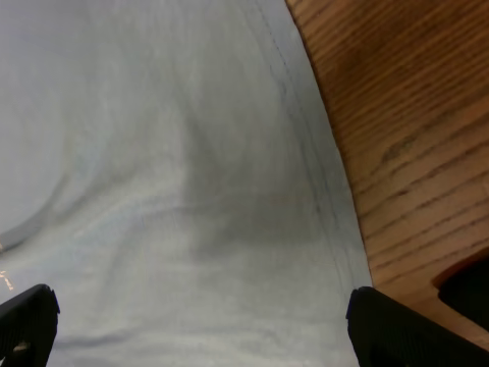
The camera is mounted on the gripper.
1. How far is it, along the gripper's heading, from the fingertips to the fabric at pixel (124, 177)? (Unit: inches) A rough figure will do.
about 4 inches
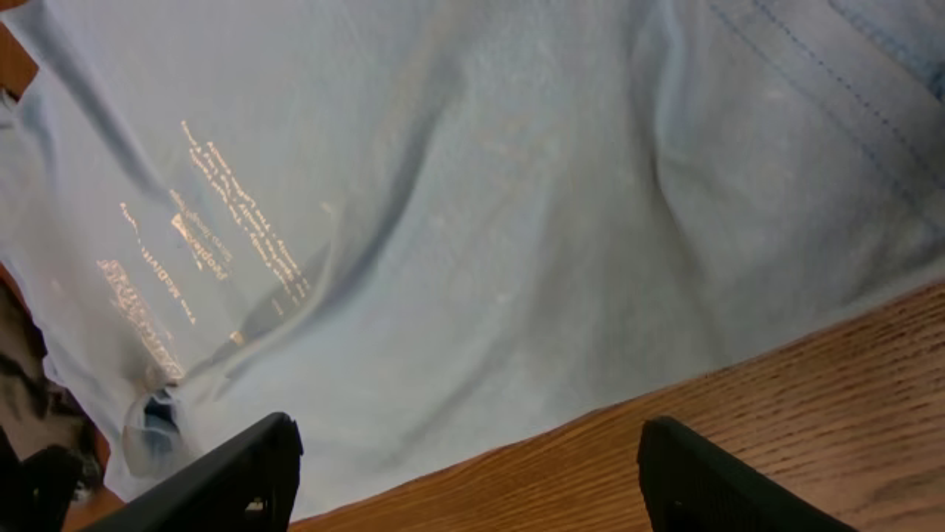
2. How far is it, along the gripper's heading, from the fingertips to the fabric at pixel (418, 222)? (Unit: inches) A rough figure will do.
about 5 inches
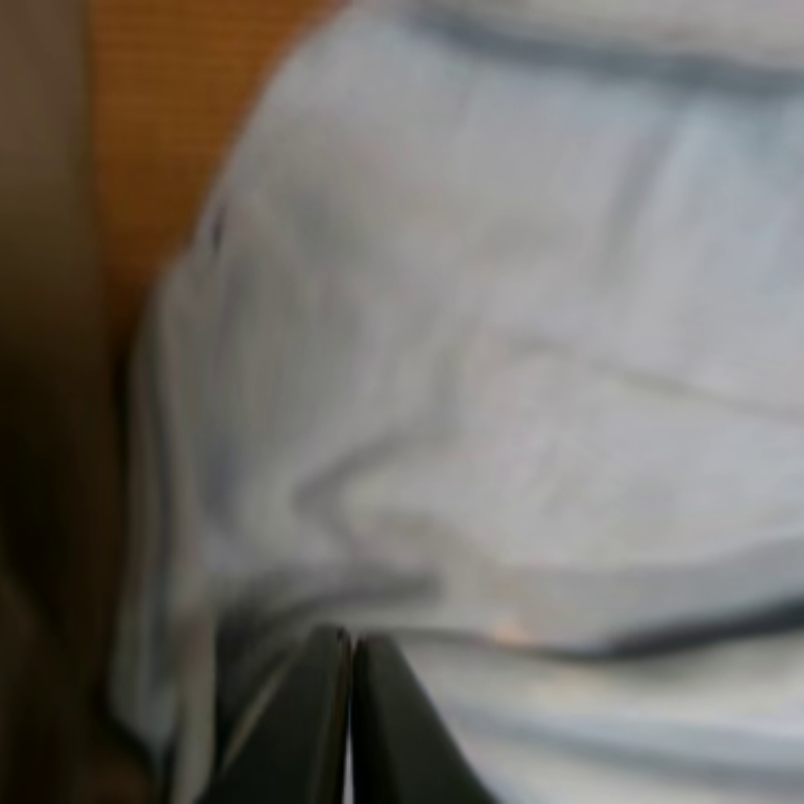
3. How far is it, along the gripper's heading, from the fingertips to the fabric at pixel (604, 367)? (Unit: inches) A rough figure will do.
about 3 inches
